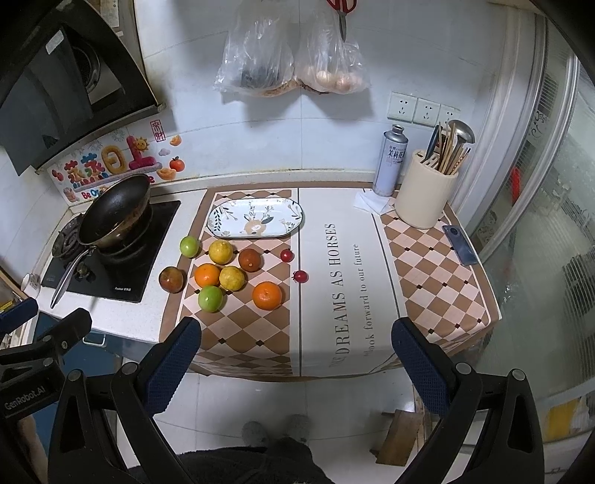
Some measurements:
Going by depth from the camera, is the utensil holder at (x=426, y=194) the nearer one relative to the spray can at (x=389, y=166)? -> Yes.
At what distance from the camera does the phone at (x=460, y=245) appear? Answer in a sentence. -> Along the camera's viewing axis, the phone at (x=460, y=245) is 57.9 cm out.
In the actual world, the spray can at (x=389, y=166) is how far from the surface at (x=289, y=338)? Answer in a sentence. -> The real-world distance between the spray can at (x=389, y=166) and the surface at (x=289, y=338) is approximately 56.4 cm.
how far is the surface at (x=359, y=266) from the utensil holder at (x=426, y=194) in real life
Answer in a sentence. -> The actual distance between the utensil holder at (x=426, y=194) and the surface at (x=359, y=266) is close to 27.7 cm.
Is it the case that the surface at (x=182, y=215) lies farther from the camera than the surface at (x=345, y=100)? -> Yes.
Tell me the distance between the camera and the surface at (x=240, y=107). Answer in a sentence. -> The surface at (x=240, y=107) appears at a camera distance of 55.9 cm.
